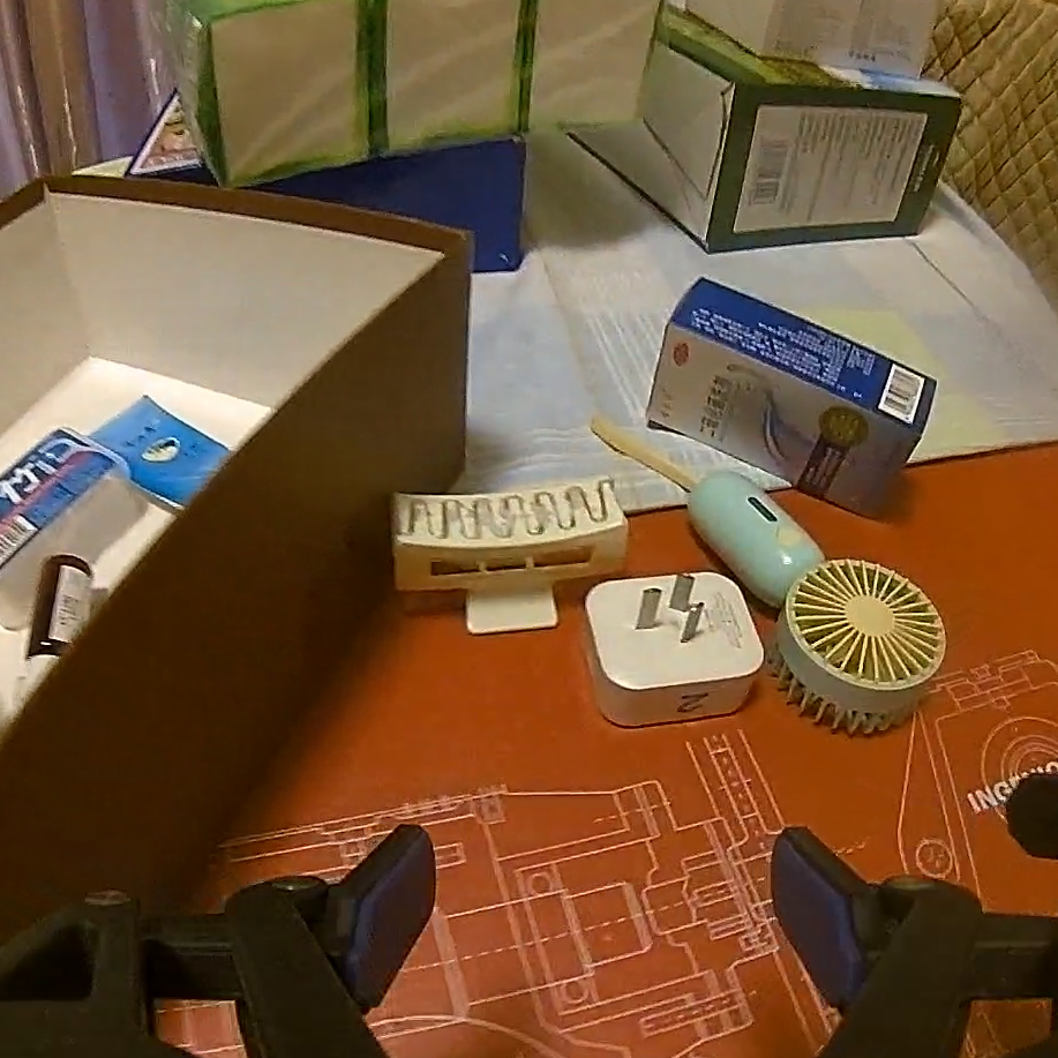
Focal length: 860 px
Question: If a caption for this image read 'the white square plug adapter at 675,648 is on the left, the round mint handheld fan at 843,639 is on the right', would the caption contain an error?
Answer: no

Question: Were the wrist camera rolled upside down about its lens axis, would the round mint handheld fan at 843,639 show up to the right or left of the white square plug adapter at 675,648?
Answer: left

